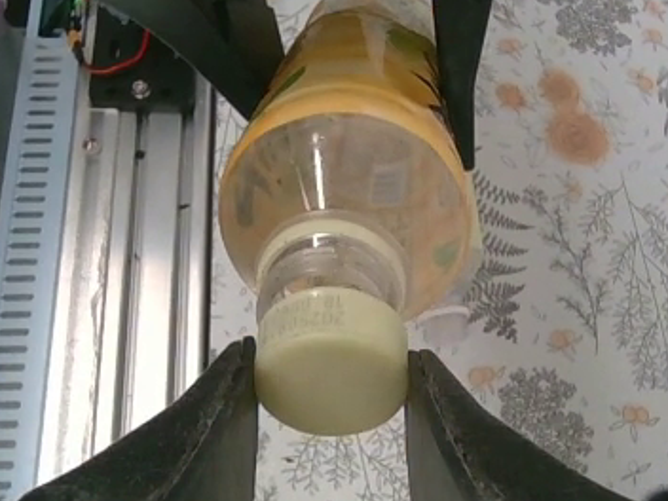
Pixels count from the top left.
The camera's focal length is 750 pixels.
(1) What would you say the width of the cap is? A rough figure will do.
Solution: 3 centimeters
